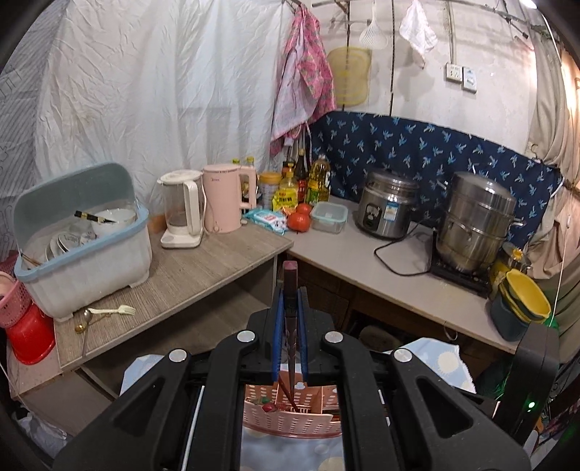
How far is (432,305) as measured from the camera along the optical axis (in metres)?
0.543

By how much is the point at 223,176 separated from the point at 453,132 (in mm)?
1007

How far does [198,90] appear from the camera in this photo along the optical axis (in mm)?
668

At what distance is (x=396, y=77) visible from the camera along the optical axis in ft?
2.873

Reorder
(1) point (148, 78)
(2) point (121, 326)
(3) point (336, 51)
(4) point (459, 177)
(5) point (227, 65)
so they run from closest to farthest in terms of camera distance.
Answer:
1. (2) point (121, 326)
2. (1) point (148, 78)
3. (4) point (459, 177)
4. (5) point (227, 65)
5. (3) point (336, 51)

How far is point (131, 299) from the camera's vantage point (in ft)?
1.450

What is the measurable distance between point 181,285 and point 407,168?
1.072 meters

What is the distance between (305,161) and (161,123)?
69.5 cm

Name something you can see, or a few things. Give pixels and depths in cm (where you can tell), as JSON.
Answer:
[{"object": "spoon", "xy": [79, 328]}, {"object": "rice cooker", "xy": [386, 202], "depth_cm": 80.1}, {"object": "pink slotted utensil basket", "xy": [290, 422], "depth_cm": 23.0}, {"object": "counter", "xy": [381, 275], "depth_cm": 67.2}, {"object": "dish bin", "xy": [83, 246]}, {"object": "steel pot", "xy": [475, 232], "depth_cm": 53.1}]

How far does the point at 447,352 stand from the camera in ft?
1.266

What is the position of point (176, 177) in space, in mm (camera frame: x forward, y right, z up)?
(625, -361, 183)

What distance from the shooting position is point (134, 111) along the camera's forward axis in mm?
490

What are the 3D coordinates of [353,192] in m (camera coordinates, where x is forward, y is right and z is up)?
(1.247, 0.368, 0.245)

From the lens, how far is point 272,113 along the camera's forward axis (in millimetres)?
983

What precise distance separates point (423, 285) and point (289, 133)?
3.158ft

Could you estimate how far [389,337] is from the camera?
0.936 m

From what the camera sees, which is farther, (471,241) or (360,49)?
(360,49)

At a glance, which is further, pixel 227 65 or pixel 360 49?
pixel 360 49
